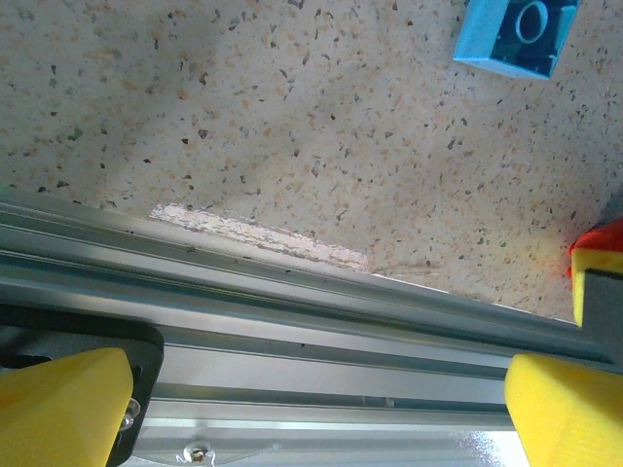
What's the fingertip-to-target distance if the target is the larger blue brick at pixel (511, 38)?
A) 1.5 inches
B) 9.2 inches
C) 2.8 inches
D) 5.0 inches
D) 5.0 inches
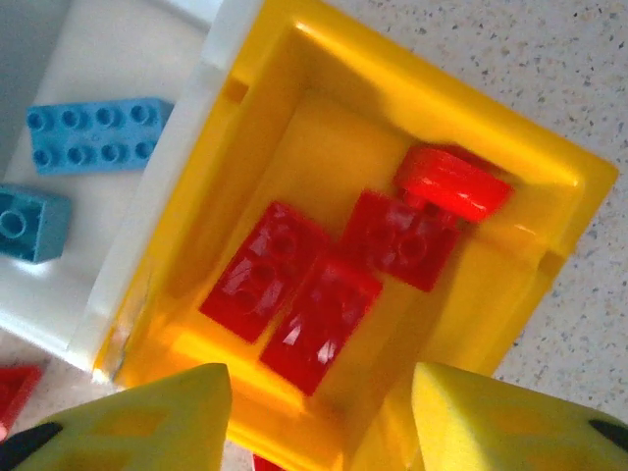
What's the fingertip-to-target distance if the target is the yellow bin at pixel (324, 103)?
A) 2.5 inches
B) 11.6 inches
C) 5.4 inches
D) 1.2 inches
C) 5.4 inches
